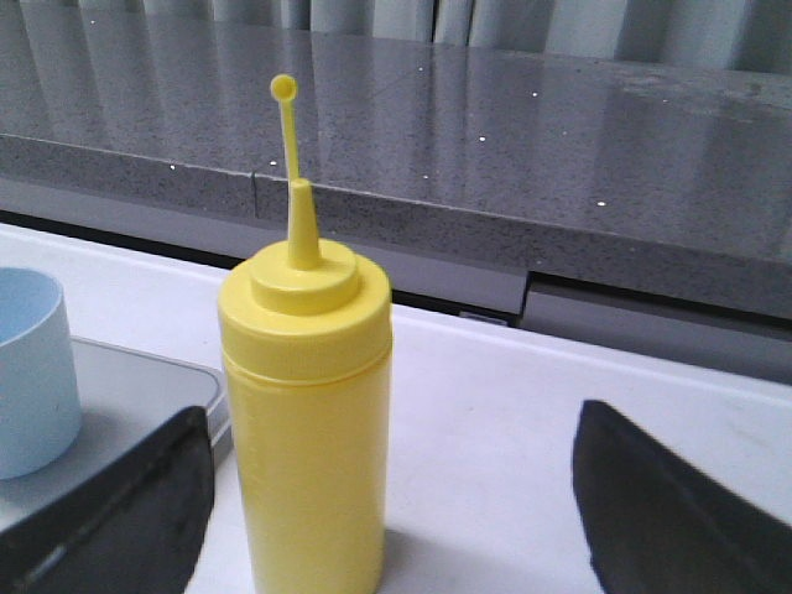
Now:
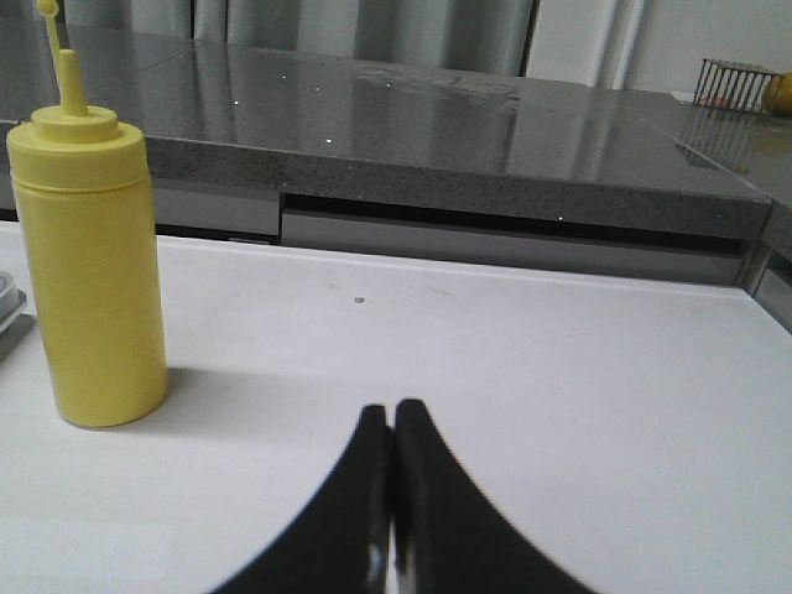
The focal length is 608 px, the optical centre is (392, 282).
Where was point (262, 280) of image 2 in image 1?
[501, 386]
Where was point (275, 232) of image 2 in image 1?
[516, 310]
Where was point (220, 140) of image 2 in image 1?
[464, 201]
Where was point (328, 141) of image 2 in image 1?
[600, 205]
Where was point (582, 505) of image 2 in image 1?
out of view
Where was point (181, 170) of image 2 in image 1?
[416, 236]
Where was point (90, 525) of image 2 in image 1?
out of view
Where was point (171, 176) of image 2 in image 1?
[404, 242]
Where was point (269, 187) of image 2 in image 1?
[518, 264]
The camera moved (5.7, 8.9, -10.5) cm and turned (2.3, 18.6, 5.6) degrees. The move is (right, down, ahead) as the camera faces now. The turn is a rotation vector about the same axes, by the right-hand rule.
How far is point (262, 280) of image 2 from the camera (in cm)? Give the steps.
Same point in image 1: (501, 386)
Lens distortion: small
Corrected for the turn = (501, 386) rotated by (-2.3, -18.6, -5.6) degrees = (313, 409)
Parallax in y = 409 - 280 = 129 px
Pixels from centre = 409 - 282 = 127 px
Depth = (focal length * move down - pixels from centre * move ahead) / parallax = (608 * 8.9 - 127 * (-10.5)) / 129 = (5411.2 - (-1333.5)) / 129 = 6744.7 / 129 = 52.3 cm
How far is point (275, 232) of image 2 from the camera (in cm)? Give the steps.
Same point in image 1: (516, 310)
Lens distortion: small
Corrected for the turn = (516, 310) rotated by (-2.3, -18.6, -5.6) degrees = (320, 332)
Parallax in y = 332 - 232 = 100 px
Pixels from centre = 332 - 282 = 50 px
Depth = (focal length * move down - pixels from centre * move ahead) / parallax = (608 * 8.9 - 50 * (-10.5)) / 100 = (5411.2 - (-525)) / 100 = 5936.2 / 100 = 59.4 cm
